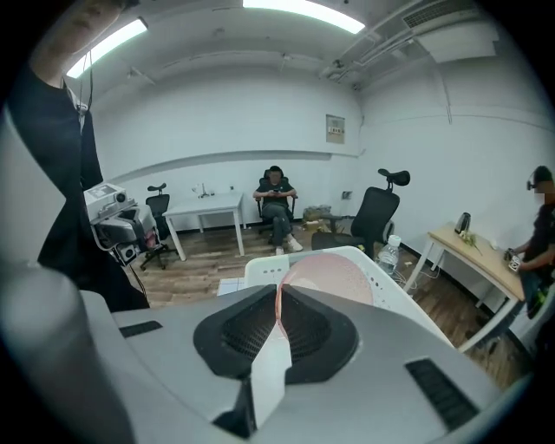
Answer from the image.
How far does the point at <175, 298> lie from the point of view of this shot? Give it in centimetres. 112.4 cm
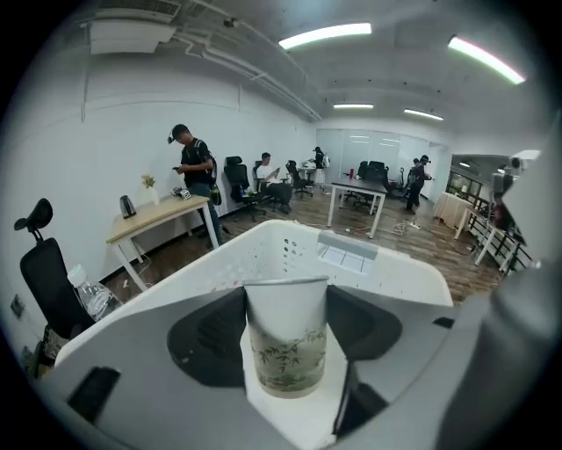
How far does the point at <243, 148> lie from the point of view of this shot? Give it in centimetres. 245.4 cm
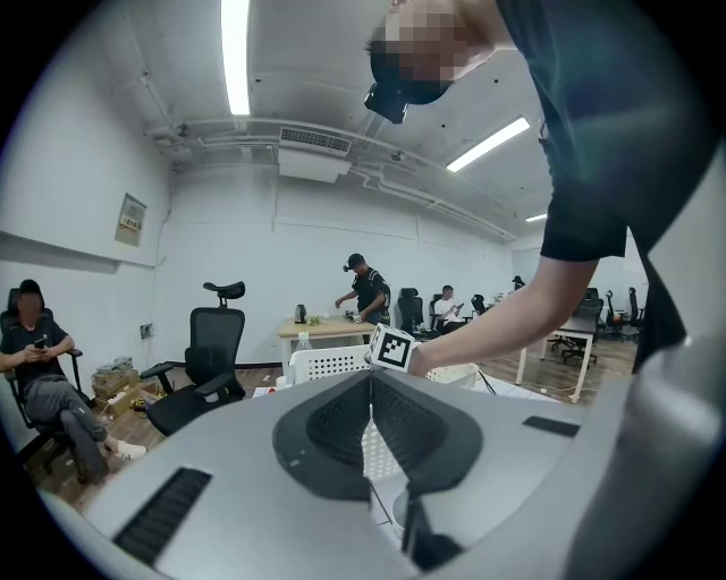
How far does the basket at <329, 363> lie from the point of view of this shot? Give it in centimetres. 42.5 cm
